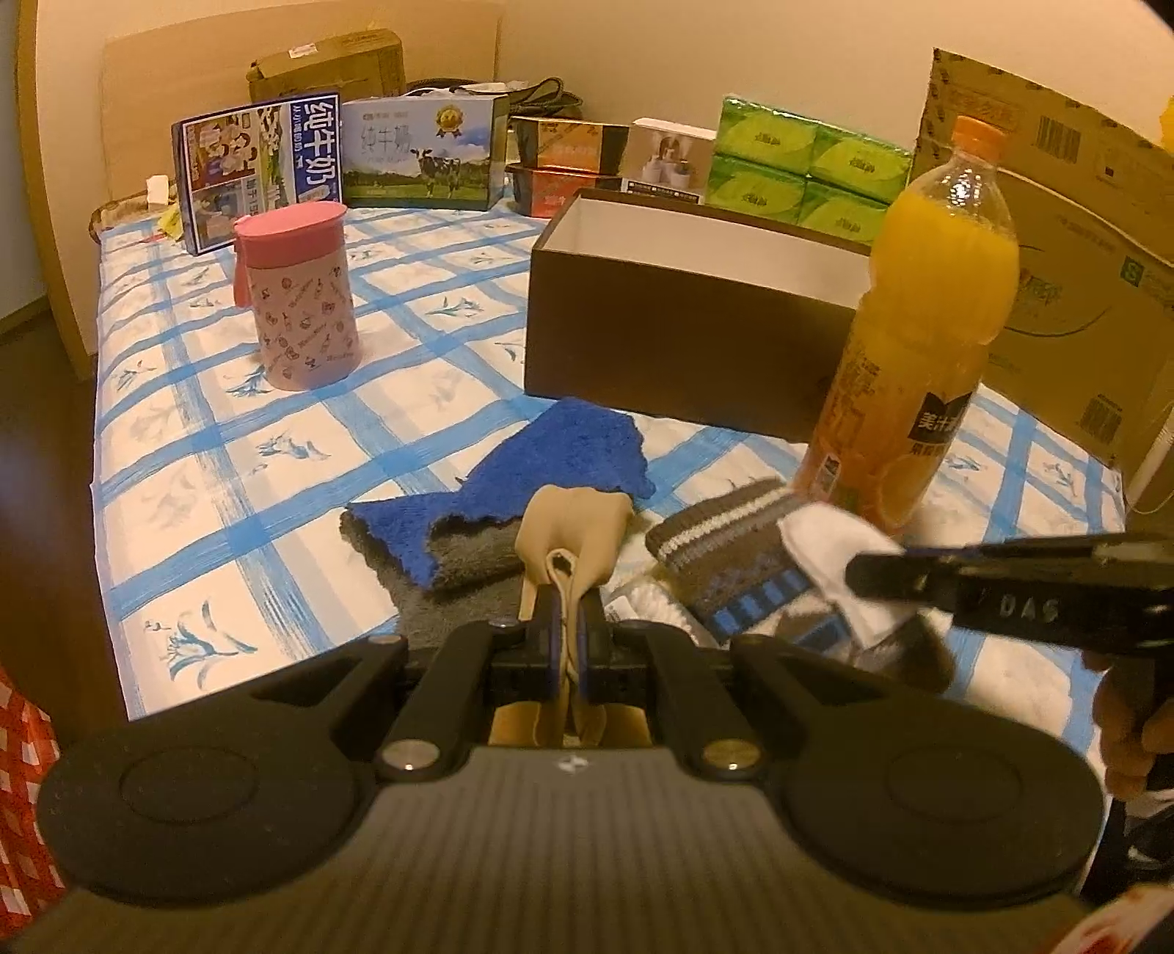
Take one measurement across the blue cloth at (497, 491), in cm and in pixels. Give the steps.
Real size ≈ 15.3 cm
Edges: (379, 539), (640, 434)
Apparent size = √((640 − 379)² + (539 − 434)²) = 281 px
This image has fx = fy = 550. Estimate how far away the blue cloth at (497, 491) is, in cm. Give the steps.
Distance = focal length × real size ÷ apparent size = 550 × 15.3 ÷ 281 = 29.9 cm
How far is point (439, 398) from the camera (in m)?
0.406
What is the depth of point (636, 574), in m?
0.230
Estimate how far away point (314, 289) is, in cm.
36.4
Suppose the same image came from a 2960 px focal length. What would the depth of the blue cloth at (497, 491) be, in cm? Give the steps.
Distance = focal length × real size ÷ apparent size = 2960 × 15.3 ÷ 281 = 161.2 cm
